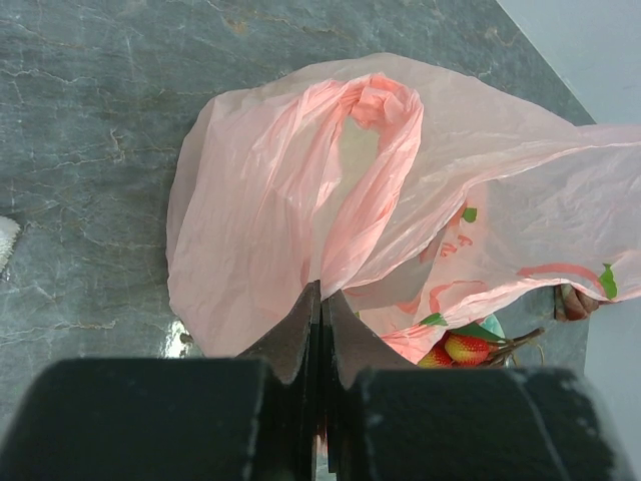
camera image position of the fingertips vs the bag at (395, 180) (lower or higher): lower
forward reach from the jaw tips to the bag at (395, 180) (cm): 2.8
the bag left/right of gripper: right
